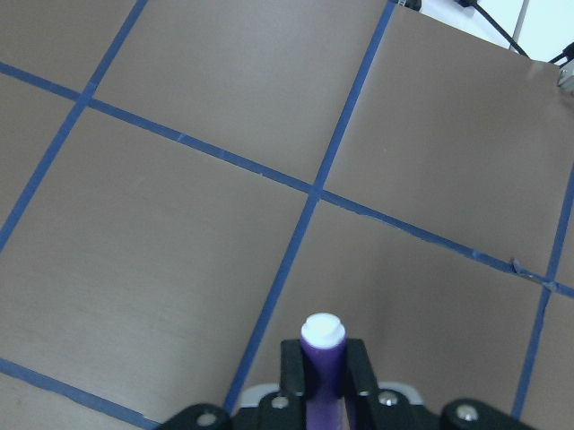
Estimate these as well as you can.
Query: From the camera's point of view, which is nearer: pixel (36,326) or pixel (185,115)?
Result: pixel (36,326)
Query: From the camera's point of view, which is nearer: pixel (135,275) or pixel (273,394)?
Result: pixel (273,394)
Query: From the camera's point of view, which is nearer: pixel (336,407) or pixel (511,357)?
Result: pixel (336,407)
